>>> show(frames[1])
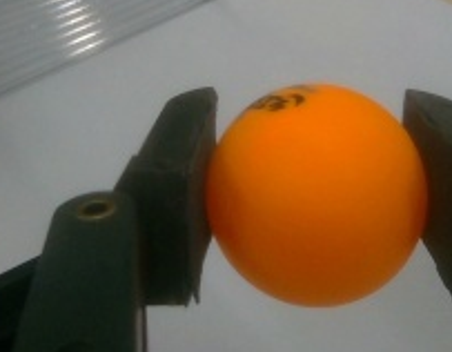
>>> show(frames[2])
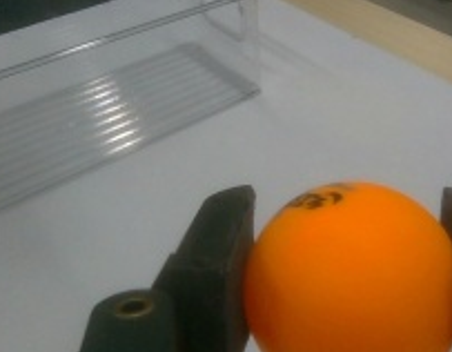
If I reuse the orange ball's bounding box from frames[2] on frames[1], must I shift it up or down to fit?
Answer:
Up
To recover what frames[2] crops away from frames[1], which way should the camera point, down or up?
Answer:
Down
